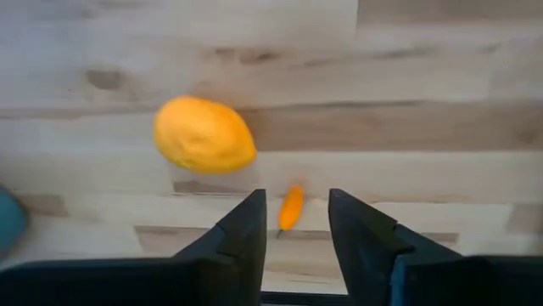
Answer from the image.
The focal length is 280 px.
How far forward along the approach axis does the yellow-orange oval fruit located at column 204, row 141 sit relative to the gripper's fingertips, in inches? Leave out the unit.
3.3
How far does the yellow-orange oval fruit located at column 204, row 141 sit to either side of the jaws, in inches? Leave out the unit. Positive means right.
-2.4
